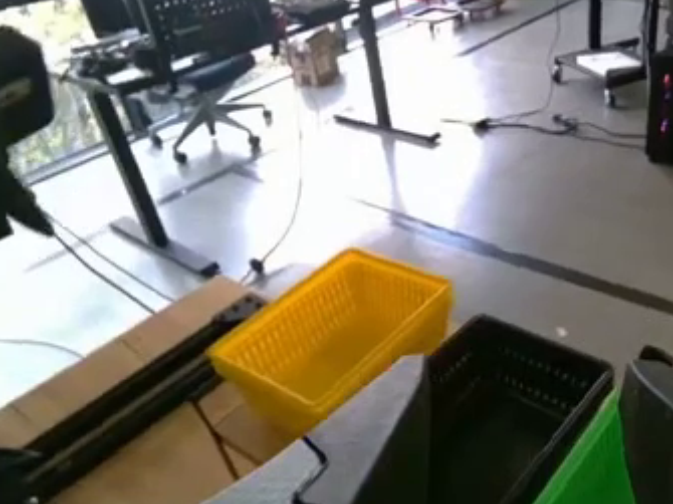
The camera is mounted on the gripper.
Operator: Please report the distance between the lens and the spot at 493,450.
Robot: 43.6 cm
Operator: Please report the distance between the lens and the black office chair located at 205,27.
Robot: 247.5 cm
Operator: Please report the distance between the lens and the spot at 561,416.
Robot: 43.6 cm
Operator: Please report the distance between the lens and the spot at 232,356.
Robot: 52.3 cm
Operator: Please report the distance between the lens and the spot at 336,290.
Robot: 59.1 cm
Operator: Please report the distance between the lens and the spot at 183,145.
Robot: 380.7 cm
